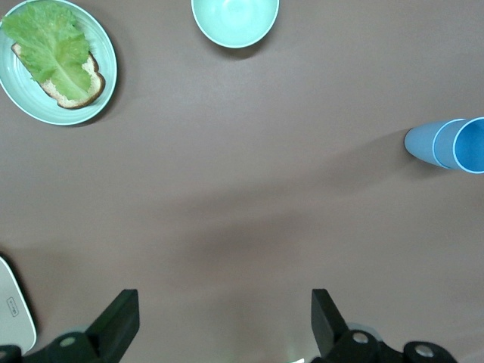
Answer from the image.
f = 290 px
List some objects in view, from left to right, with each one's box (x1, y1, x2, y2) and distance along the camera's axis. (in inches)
1. light green plate: [0, 0, 117, 126]; 19.6 in
2. green lettuce leaf: [2, 0, 91, 100]; 18.4 in
3. bread slice: [11, 43, 105, 110]; 19.5 in
4. mint green bowl: [191, 0, 279, 48]; 19.2 in
5. blue cup: [405, 119, 464, 169]; 19.4 in
6. blue cup: [434, 117, 484, 174]; 18.8 in

